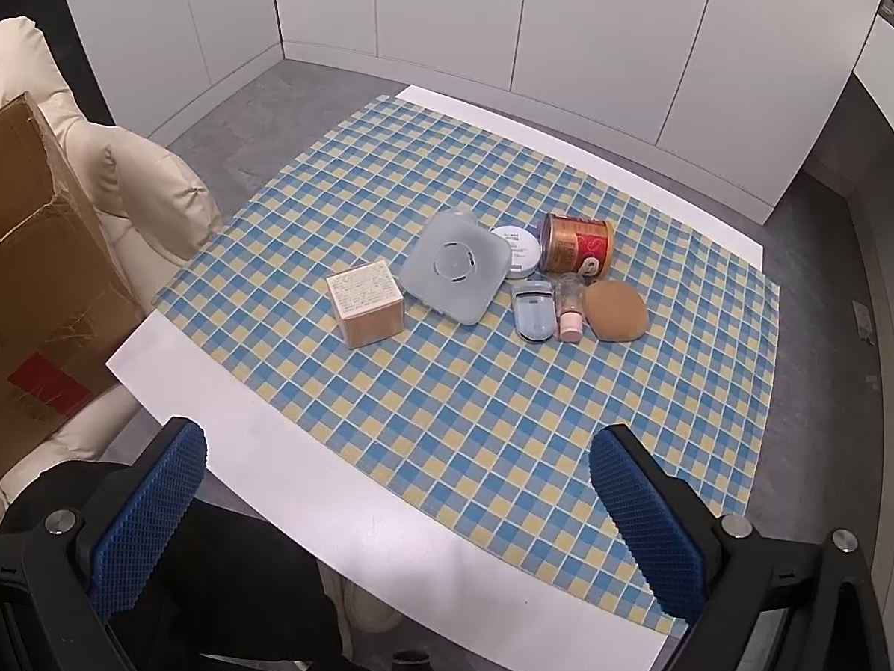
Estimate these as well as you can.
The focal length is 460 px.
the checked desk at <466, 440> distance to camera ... 0.334 metres
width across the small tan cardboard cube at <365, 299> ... 0.053 metres
